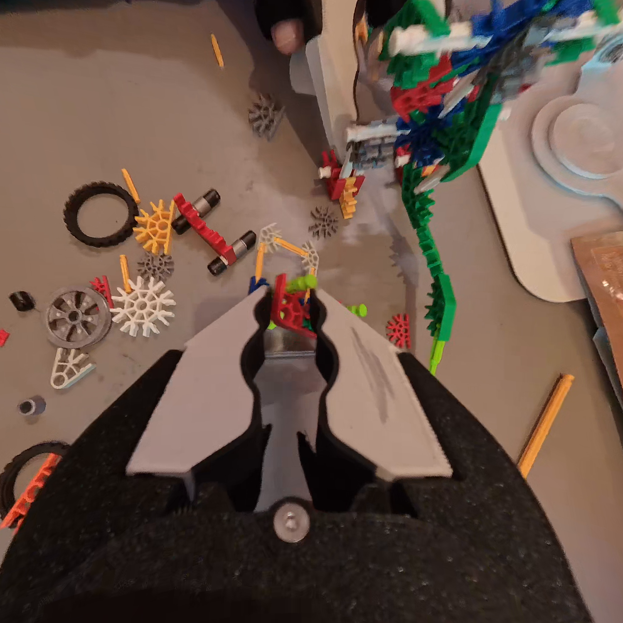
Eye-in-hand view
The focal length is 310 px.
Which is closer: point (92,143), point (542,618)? point (542,618)
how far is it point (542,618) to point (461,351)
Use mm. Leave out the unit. 182
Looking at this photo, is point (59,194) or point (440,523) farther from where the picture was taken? point (59,194)
